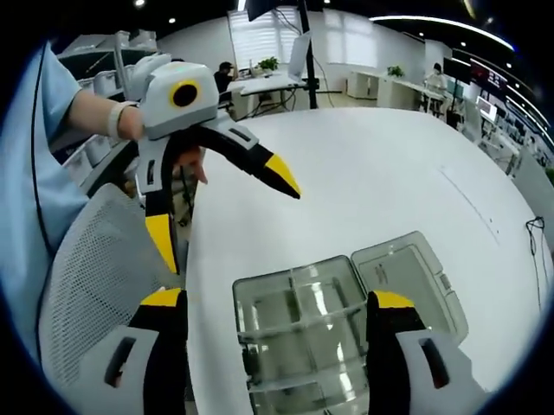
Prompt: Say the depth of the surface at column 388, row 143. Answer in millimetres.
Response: 408 mm.

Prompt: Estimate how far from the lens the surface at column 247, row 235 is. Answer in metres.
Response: 0.257 m.

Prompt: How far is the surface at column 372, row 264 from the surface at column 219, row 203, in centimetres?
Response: 25.7 cm.

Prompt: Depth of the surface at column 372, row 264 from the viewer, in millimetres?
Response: 173 mm.

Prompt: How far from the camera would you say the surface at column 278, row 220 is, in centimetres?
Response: 26.9 cm.

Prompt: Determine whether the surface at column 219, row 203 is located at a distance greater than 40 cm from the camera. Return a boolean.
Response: False

